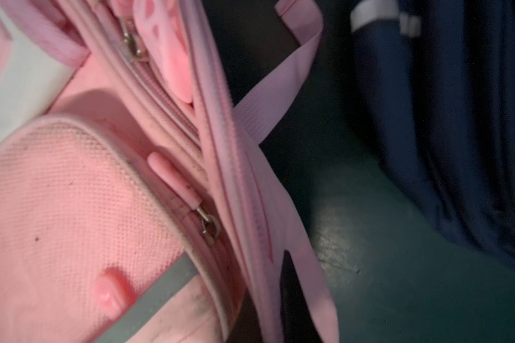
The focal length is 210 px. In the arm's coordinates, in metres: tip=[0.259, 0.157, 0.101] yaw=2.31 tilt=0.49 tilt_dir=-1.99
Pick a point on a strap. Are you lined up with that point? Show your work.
Strap: at (306, 29)
Going straight down, the gripper lands at: (285, 209)
Error right in the image ≈ 0.016 m
Error up in the image ≈ 0.135 m
Image right, in the arm's axes = (cos(yaw), sin(yaw)) = (cos(2.31), sin(2.31)) = (-0.674, 0.739)
Image up, in the arm's axes = (-sin(yaw), cos(yaw)) = (-0.739, -0.674)
Move = error right · image right + error up · image up = 0.016 · (-0.674, 0.739) + 0.135 · (-0.739, -0.674) = (-0.111, -0.079) m
New position = tip + move = (0.259, 0.157) + (-0.111, -0.079) = (0.148, 0.078) m
Distance to move = √((-0.111)² + (-0.079)²) = 0.136 m
Lined up (within 0.02 m)? 0.136 ≥ 0.02, so no
